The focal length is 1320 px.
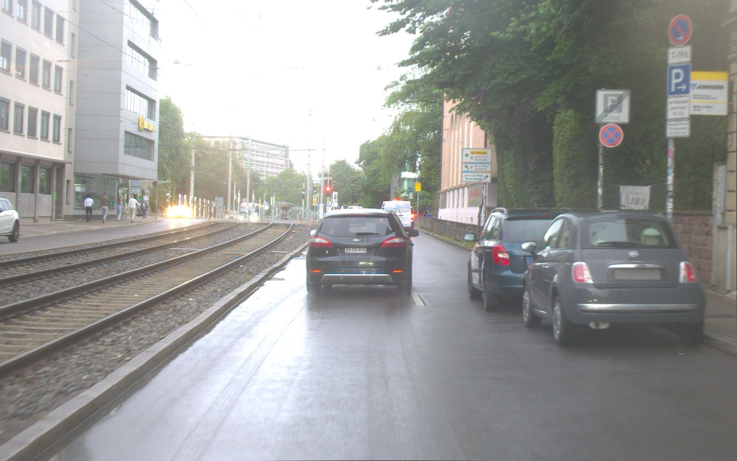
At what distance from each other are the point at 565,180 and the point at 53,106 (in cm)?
3719

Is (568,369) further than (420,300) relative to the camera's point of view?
No

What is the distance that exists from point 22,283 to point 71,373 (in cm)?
1154

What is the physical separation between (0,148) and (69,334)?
175 feet

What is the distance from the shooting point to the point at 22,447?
787cm

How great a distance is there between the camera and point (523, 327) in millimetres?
16530

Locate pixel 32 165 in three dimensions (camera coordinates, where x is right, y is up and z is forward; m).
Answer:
(-18.18, 3.27, 71.61)

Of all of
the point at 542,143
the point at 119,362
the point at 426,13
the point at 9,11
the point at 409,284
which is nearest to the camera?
the point at 119,362

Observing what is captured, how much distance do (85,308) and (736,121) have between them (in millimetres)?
11871

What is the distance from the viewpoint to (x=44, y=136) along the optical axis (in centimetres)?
7464

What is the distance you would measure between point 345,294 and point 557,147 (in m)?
29.8

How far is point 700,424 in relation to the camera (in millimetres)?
9355

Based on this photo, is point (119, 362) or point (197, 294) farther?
point (197, 294)

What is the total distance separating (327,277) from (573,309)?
7.74 meters

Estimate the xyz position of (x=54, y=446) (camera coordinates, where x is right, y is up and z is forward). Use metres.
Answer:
(-1.90, -1.33, 8.02)

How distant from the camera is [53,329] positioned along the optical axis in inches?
622

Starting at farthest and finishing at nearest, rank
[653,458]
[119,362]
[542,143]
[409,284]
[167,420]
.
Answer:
[542,143] > [409,284] > [119,362] > [167,420] > [653,458]

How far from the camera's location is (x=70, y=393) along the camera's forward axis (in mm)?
10096

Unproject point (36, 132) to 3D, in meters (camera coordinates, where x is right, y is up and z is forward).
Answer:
(-18.25, 5.14, 72.89)

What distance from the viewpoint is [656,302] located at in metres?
13.9

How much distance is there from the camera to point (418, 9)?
121 feet

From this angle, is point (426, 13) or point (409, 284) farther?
point (426, 13)

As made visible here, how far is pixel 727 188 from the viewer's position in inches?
877
